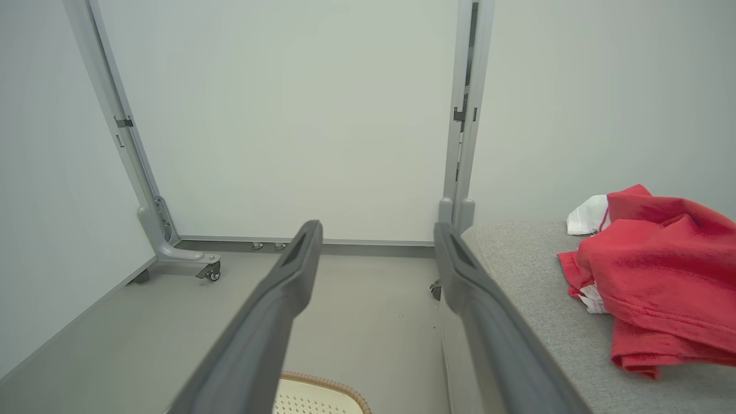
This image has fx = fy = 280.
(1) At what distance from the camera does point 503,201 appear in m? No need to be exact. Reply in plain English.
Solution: The camera sees point 503,201 at a depth of 0.85 m.
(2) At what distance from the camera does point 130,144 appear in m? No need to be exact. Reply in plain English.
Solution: The camera sees point 130,144 at a depth of 0.85 m.
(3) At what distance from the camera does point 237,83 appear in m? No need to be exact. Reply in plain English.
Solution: The camera sees point 237,83 at a depth of 0.78 m.
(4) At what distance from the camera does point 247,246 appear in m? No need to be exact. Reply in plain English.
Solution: The camera sees point 247,246 at a depth of 1.07 m.
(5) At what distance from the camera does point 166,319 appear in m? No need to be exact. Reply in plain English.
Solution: The camera sees point 166,319 at a depth of 0.78 m.
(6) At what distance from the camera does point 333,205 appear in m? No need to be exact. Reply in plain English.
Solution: The camera sees point 333,205 at a depth of 0.91 m.
